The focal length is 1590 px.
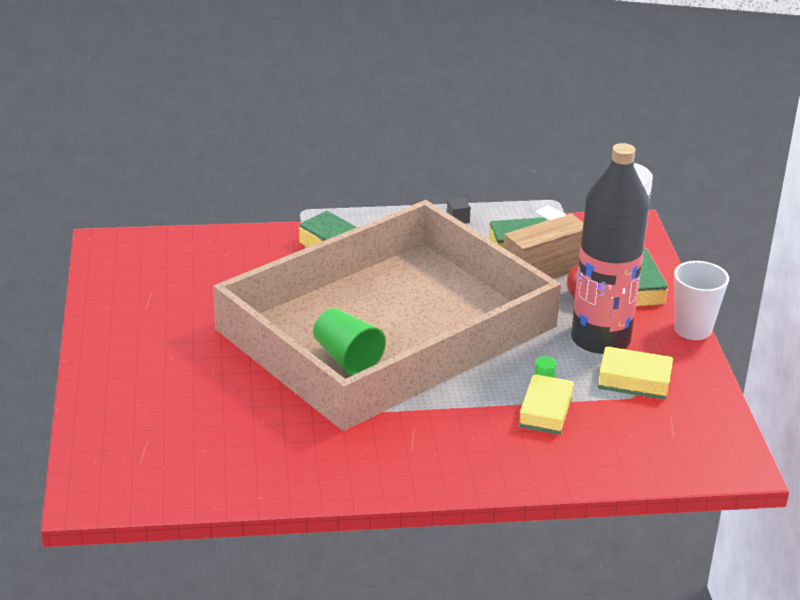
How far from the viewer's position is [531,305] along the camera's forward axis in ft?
7.469

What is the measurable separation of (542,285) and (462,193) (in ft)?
6.936

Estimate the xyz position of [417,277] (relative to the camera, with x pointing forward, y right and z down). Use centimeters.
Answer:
(243.5, 2.7, -3.4)

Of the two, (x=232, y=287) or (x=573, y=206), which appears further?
(x=573, y=206)

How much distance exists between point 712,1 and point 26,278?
2.707m

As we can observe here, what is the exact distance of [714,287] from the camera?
7.639 feet

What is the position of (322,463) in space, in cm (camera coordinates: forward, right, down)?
(206.9, -10.1, 21.2)

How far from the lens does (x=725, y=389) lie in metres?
2.228

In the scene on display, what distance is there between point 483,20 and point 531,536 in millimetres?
2555

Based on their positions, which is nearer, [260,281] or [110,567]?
[260,281]

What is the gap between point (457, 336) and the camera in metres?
2.195

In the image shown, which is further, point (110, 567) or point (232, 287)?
point (110, 567)

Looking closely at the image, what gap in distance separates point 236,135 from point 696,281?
2.529 m

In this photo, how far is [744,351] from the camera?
3.827m

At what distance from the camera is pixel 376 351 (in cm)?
223.6

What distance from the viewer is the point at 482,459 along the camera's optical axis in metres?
2.085

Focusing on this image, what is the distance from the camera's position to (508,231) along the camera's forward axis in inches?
98.22
